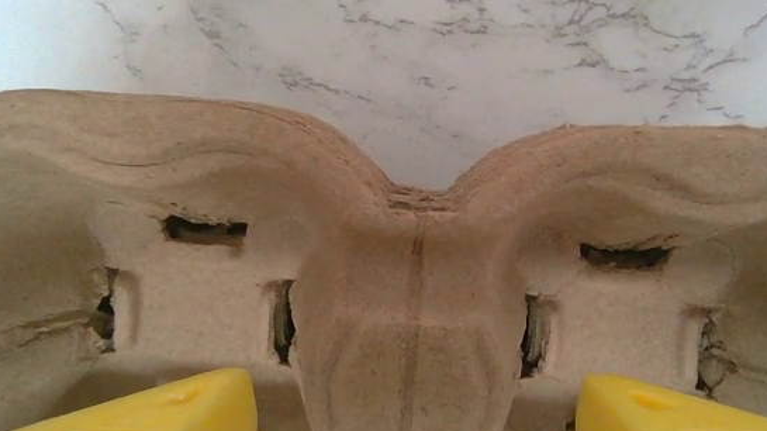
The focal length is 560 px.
To aim the arm at the brown moulded-pulp cup carrier at pixel 414,265, jog it 0mm left and 13mm up.
Projected onto the approach axis, the distance from the fingertips to the brown moulded-pulp cup carrier at pixel 414,265 comes to 19mm.
